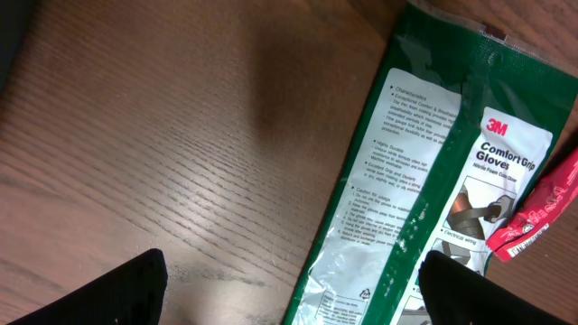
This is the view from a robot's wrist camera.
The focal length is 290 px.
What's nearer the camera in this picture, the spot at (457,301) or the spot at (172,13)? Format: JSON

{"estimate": "spot at (457,301)"}

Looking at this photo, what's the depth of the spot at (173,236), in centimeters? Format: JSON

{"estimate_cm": 20.6}

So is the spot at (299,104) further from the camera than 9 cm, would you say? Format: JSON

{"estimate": true}

